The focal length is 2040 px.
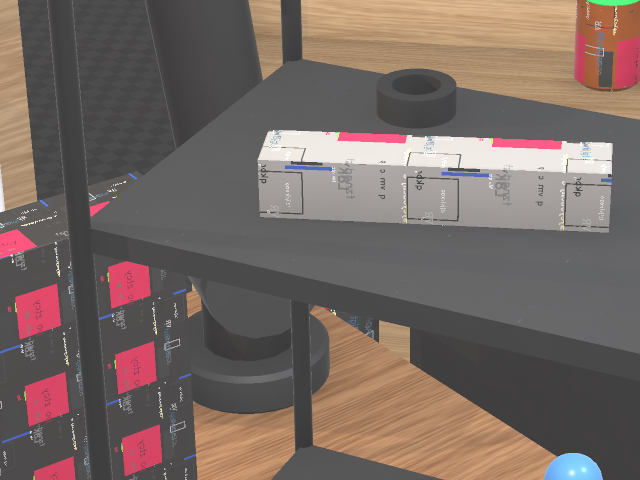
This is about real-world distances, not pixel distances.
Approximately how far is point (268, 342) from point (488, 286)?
522 mm

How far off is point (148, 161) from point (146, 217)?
8.066ft

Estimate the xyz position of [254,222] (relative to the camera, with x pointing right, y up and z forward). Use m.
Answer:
(-0.038, 0.010, 1.187)

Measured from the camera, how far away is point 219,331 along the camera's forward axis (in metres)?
1.616

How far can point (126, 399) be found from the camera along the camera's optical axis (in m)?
1.361

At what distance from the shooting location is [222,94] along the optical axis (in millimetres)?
1504

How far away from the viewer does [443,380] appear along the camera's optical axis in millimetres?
1985

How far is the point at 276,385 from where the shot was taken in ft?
5.264

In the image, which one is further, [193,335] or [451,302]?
[193,335]

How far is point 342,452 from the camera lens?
156.7 centimetres

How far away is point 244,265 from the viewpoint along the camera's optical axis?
114.4 cm

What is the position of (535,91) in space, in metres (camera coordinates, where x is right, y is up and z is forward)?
(0.257, 0.177, 2.433)

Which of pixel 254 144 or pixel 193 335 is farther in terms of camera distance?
pixel 193 335

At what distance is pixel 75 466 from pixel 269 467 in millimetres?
230

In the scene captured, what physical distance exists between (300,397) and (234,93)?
0.758 feet

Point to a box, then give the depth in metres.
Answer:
(436, 180), 1.164 metres

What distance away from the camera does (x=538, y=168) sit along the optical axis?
1.154 m

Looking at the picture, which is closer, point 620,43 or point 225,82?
point 225,82
